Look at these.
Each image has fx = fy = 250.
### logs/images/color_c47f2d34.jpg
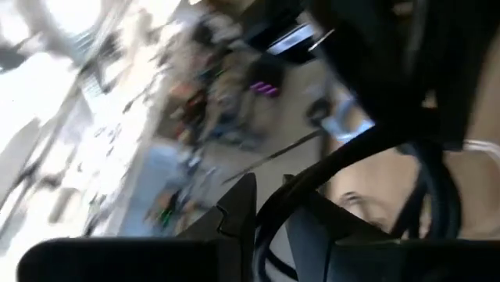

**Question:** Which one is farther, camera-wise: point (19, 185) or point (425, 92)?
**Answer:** point (19, 185)

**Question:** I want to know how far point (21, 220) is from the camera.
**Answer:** 2.41m

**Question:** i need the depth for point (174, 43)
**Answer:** 3.50m

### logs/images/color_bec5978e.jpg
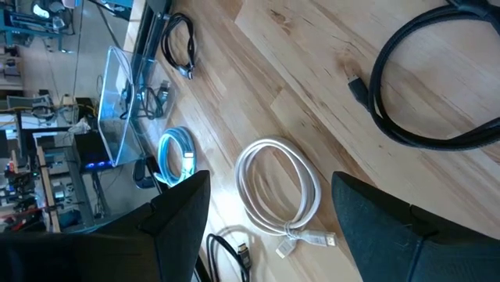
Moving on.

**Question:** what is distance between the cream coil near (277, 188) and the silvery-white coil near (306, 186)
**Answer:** 0.07m

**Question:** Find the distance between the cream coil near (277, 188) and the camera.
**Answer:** 0.37m

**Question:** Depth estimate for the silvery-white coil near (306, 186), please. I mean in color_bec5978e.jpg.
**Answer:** 0.31m

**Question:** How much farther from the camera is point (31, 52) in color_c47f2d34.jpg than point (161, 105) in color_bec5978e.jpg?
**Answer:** 1.78m

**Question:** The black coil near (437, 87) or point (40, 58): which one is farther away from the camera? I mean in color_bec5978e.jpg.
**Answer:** point (40, 58)

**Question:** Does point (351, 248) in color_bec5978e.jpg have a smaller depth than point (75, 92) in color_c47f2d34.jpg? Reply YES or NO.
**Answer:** YES

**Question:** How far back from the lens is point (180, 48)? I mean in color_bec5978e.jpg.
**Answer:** 0.52m

